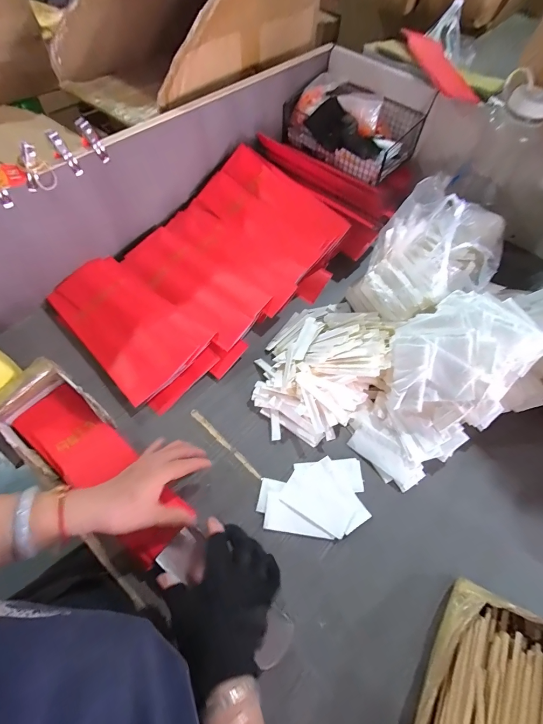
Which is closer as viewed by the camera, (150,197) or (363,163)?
(150,197)

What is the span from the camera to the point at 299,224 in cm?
61.5

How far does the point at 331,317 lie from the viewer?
0.595 m

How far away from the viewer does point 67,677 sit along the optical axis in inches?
8.00

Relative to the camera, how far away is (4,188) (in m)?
0.436

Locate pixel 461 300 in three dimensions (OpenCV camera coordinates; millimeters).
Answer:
(283, -91, 484)

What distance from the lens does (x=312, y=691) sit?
35.6cm

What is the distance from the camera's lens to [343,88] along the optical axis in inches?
27.47

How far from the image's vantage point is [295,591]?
1.309 feet

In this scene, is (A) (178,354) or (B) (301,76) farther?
(B) (301,76)

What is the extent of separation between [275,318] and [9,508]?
0.442 meters

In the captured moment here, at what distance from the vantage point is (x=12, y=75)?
0.836 metres

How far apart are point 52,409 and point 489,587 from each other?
2.029ft

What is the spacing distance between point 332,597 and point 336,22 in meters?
2.305

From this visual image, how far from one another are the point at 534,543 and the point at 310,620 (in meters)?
0.313

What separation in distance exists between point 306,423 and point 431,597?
0.844 feet

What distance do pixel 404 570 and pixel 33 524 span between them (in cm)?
42.1

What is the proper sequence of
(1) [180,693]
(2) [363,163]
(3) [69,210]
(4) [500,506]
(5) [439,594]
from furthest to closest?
(2) [363,163]
(3) [69,210]
(4) [500,506]
(5) [439,594]
(1) [180,693]

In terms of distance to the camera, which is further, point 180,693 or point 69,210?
point 69,210

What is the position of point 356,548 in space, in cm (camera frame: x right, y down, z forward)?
(11.0, 24.1, 42.0)

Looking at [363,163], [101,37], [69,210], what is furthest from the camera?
[101,37]

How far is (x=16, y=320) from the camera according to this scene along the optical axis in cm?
55.9

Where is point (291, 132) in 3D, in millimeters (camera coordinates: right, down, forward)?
(47, -528, 748)
